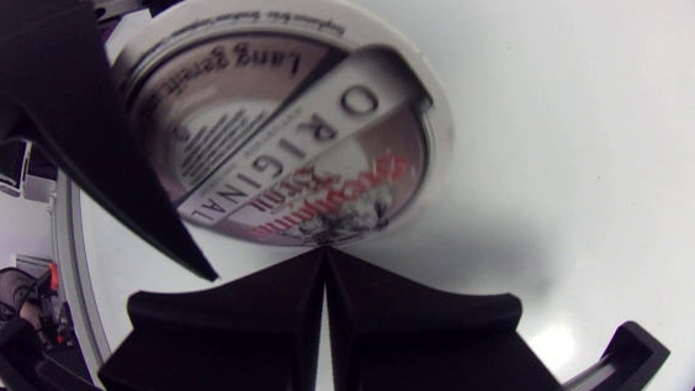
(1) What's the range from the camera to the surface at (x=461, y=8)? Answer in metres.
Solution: 0.107m.
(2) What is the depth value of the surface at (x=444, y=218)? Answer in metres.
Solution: 0.102m.
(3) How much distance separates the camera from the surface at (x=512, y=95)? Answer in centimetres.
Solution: 9.6cm.
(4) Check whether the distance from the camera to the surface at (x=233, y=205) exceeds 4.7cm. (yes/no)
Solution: Yes.
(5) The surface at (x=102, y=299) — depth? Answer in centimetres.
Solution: 20.3cm.
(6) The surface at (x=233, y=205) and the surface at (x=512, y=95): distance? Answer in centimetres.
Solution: 11.4cm.
